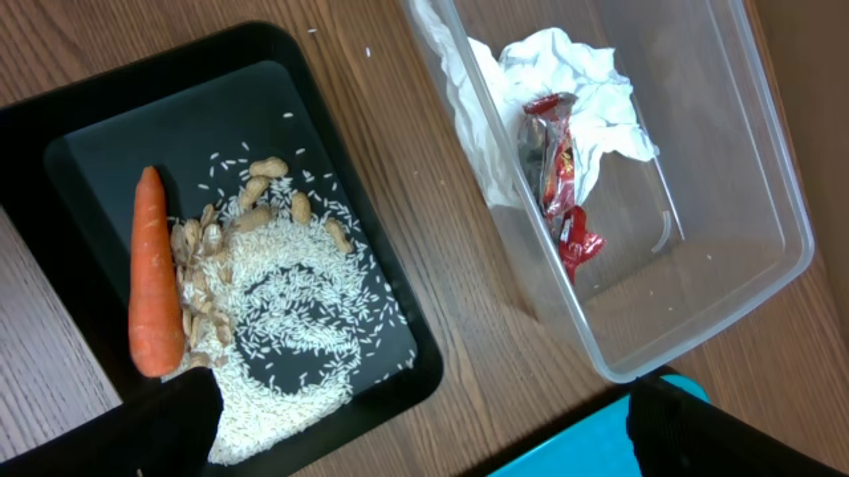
Prompt: Determine whether the carrot at (157, 339) is within 0.4 m of the end-effector fingertips.
1) Yes
2) No
Response: 1

Prompt: From where this photo was taken, how far away is the black tray at (74, 236)?
1) 0.473 m
2) 0.274 m
Response: 2

Prompt: Determine if the black tray at (74, 236) is positioned left of the end effector.
1) Yes
2) No
Response: 1

